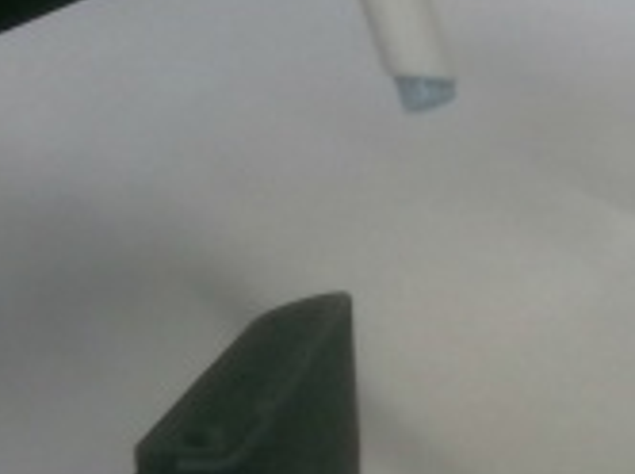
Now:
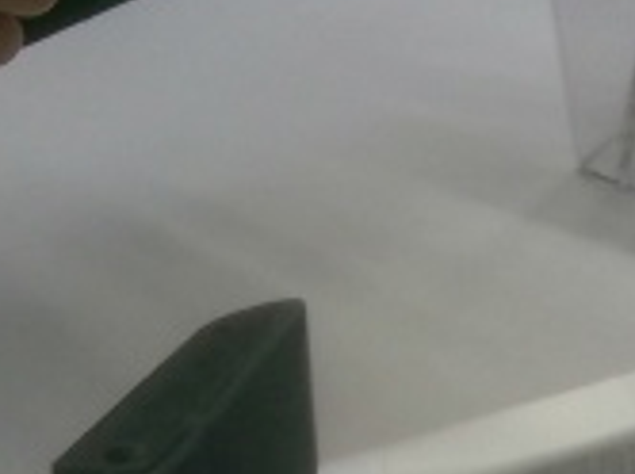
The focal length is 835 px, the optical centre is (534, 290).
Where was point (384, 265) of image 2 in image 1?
[508, 277]
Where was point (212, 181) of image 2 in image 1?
[308, 159]
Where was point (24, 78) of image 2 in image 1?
[102, 24]
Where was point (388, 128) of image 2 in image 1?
[502, 108]
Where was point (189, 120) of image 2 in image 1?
[280, 84]
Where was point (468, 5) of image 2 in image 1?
out of view
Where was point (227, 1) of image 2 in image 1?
out of view
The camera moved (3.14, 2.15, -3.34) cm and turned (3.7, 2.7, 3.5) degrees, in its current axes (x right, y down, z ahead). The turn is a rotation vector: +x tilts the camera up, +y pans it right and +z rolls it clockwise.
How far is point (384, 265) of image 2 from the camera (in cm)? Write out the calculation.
In image 1: (508, 277)
Lens distortion: small
Without the rotation = (508, 277) rotated by (-3.7, -2.7, -3.5) degrees = (469, 334)
Shift in x = 469 − 384 = 85 px
Pixels from centre = 469 − 534 = -65 px
Depth = (focal length × move right − pixels from centre × move ahead) ÷ shift = (835 × 3.14 − (-65) × (-3.34)) ÷ 85 = (2621.9 − 217.1) ÷ 85 = 2404.8 ÷ 85 = 28.3 cm
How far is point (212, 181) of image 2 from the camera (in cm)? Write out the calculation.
In image 1: (308, 159)
Lens distortion: small
Without the rotation = (308, 159) rotated by (-3.7, -2.7, -3.5) degrees = (261, 228)
Shift in x = 261 − 212 = 49 px
Pixels from centre = 261 − 534 = -273 px
Depth = (focal length × move right − pixels from centre × move ahead) ÷ shift = (835 × 3.14 − (-273) × (-3.34)) ÷ 49 = (2621.9 − 911.82) ÷ 49 = 1710.08 ÷ 49 = 34.9 cm
